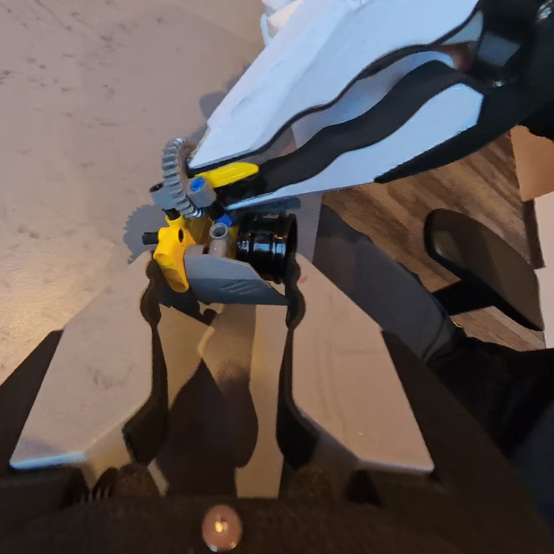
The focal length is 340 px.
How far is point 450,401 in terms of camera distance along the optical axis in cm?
7.9

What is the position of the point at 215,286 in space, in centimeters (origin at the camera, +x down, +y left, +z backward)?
(0.4, 2.5, -13.2)

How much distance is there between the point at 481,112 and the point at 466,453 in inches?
4.81

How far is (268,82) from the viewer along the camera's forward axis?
10.4 centimetres

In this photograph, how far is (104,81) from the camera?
0.160 m

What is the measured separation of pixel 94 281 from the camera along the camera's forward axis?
12.9 cm

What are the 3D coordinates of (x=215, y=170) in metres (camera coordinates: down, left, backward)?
(-0.037, 0.023, -0.120)

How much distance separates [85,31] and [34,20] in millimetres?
23

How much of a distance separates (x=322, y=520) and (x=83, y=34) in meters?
0.217

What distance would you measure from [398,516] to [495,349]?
421 mm

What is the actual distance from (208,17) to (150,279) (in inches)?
8.14

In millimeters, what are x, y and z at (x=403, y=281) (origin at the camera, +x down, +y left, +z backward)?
(6, -141, -431)

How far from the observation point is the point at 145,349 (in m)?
0.081

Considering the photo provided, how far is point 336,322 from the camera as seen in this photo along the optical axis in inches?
3.85

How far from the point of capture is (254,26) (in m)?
0.253

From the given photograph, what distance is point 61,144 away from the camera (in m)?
0.137

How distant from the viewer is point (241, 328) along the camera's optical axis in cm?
16.6
